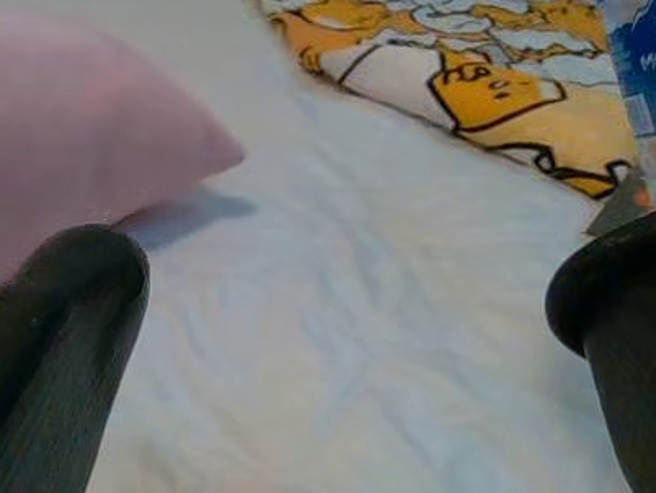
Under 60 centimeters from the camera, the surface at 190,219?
yes
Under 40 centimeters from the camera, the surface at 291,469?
yes
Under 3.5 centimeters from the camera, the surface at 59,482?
no
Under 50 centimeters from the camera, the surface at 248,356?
yes
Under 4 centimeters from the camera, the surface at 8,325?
no
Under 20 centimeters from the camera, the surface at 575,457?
no
